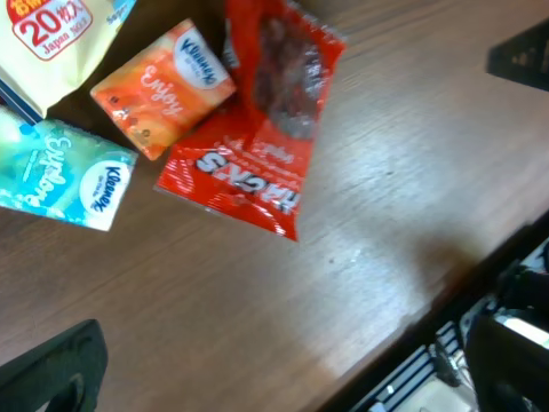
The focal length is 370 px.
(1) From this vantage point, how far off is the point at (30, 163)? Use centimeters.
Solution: 20.8 centimeters
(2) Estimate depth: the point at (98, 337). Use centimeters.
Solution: 9.6 centimeters
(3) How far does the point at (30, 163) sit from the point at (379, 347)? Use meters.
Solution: 0.373 meters
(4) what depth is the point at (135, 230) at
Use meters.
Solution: 0.269 meters
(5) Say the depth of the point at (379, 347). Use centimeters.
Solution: 41.3 centimeters
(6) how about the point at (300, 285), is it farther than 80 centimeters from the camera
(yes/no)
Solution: No
